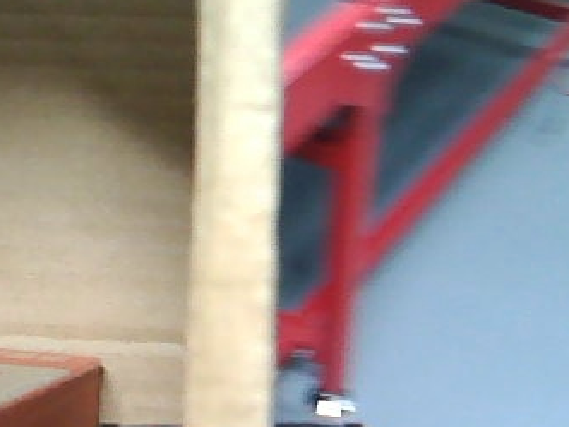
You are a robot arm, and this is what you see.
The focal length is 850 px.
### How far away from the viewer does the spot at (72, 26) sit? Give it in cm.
26.3 centimeters, roughly.

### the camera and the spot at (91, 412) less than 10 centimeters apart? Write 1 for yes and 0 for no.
0

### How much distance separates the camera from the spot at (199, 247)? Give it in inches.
The camera is 3.3 inches from the spot at (199, 247).

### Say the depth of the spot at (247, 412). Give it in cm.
About 8.0 centimeters.

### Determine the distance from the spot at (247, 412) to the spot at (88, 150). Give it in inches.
Approximately 7.6 inches.

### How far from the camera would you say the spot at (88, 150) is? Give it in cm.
25.9 centimeters from the camera.

